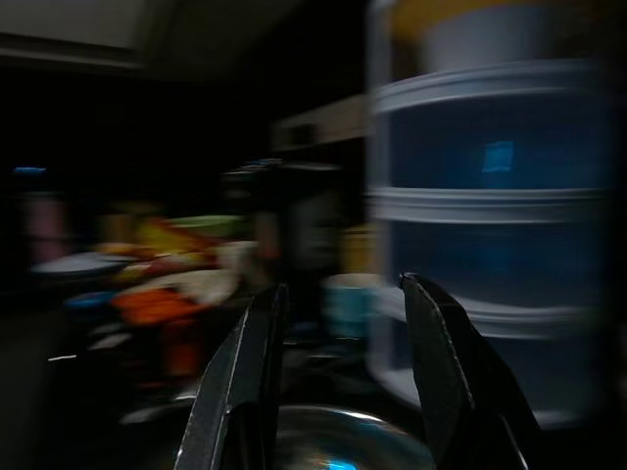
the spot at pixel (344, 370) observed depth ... 488 millimetres
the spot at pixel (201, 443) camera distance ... 63 millimetres
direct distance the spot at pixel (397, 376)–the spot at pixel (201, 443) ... 404 millimetres
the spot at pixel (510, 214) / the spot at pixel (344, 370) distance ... 271 millimetres
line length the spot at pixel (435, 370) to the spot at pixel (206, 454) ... 48 millimetres
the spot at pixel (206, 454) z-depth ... 61 millimetres
